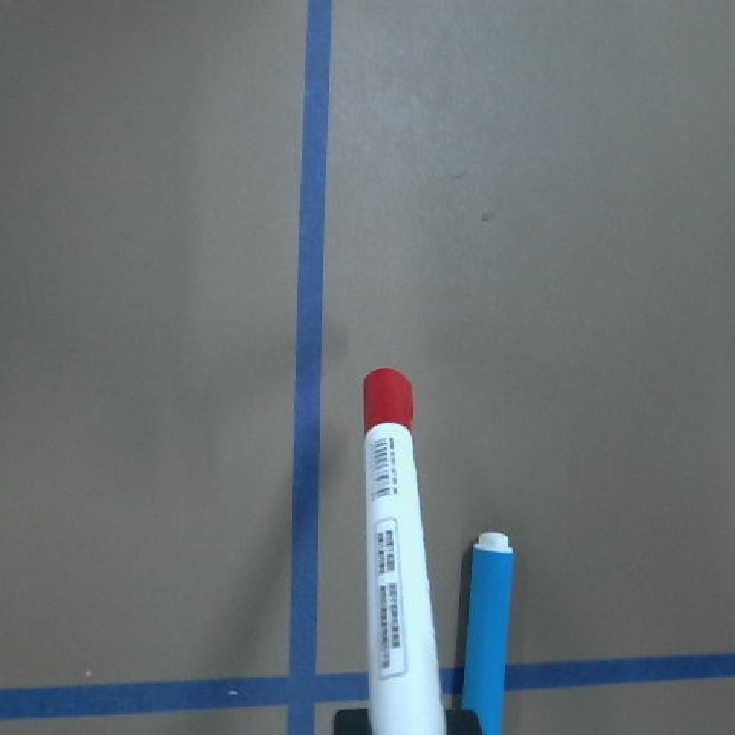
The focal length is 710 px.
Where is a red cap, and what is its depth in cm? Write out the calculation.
Position in the image: (389, 401)
Edges: (365, 399), (412, 399)
Size in the image = 412 - 365 = 47 px
True size ≈ 1.5 cm
Distance from the camera = focal length × true size / size in the image = 710 × 1.5 / 47 = 22.7 cm
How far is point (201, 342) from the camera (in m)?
0.26
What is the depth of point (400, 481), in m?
0.19
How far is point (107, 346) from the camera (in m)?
0.26
